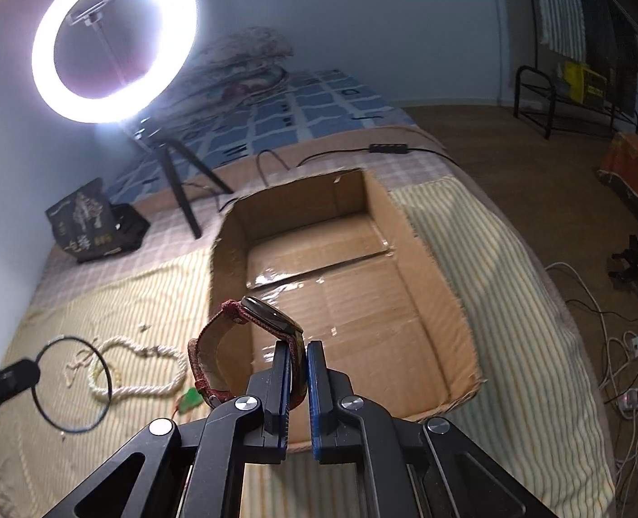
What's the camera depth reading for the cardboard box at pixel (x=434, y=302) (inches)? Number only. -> 8.0
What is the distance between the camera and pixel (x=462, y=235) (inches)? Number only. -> 11.2
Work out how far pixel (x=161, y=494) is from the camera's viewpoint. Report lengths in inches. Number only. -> 1.5
